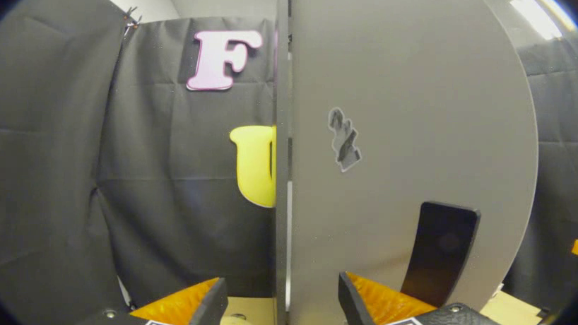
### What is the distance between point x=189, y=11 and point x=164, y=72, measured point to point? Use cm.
About 187.9 cm

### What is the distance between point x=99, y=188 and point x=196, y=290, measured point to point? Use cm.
About 77.0 cm

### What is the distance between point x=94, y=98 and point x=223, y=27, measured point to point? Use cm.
About 63.8 cm

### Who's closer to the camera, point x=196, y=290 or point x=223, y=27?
Point x=196, y=290

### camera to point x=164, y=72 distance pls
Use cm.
About 72.2 cm

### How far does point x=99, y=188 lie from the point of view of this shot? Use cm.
About 57.8 cm

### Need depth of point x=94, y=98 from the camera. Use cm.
About 55.0 cm

